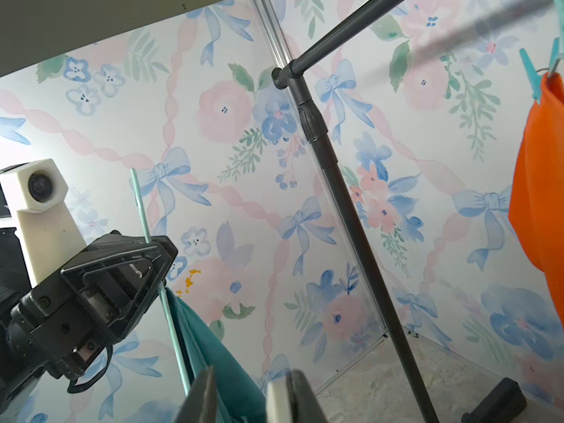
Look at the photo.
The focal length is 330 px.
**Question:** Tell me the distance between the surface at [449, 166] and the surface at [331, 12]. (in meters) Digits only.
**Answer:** 0.369

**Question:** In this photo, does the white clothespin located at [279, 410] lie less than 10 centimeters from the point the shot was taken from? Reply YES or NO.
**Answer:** YES

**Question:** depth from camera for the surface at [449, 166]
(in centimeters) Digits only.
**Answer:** 61.8

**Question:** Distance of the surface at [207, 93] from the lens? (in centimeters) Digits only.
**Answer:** 77.4

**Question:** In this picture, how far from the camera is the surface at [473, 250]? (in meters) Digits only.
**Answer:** 0.658

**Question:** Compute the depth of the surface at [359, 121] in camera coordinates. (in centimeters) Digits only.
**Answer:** 75.6

